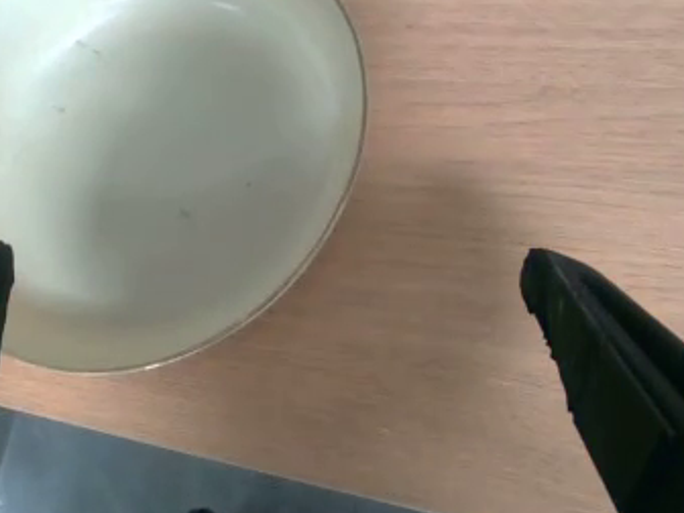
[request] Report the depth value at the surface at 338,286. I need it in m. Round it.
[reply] about 0.20 m
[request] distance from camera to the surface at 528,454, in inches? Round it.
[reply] about 7 in
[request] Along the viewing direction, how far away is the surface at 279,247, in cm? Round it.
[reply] about 20 cm
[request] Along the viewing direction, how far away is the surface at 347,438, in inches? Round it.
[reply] about 7 in
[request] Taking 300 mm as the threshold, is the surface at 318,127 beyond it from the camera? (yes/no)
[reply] no
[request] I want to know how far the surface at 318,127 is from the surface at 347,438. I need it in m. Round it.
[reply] about 0.10 m
